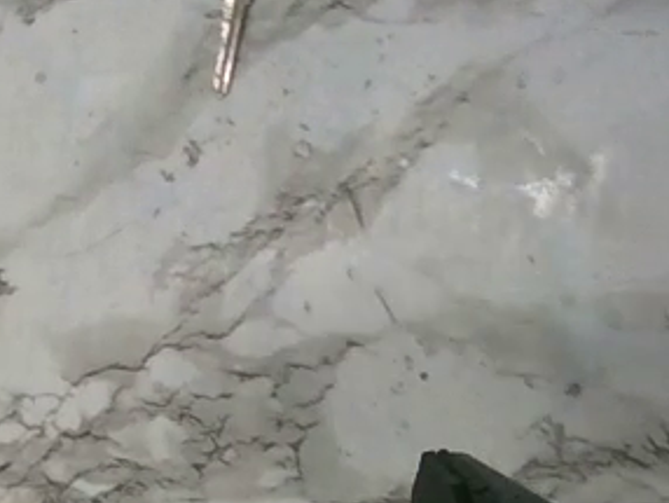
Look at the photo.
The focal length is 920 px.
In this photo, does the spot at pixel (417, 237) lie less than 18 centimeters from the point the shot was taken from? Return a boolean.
false
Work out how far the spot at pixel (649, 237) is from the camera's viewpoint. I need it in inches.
approx. 9.3 inches
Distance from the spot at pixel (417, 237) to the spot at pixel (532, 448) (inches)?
approx. 2.6 inches
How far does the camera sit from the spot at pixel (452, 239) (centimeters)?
approx. 25.9 centimeters
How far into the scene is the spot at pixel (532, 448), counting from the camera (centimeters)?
approx. 25.2 centimeters
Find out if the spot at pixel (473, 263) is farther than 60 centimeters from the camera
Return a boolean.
false
